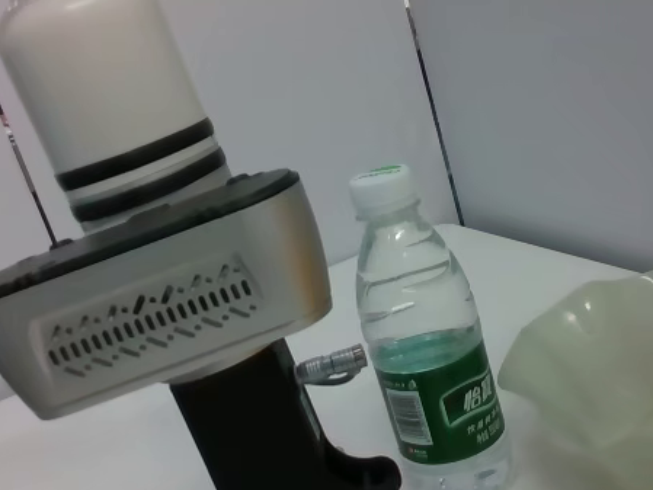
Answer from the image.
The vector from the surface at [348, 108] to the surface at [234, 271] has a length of 668 mm.
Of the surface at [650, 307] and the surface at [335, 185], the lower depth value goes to the surface at [650, 307].
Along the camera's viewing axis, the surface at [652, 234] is 675 mm out.
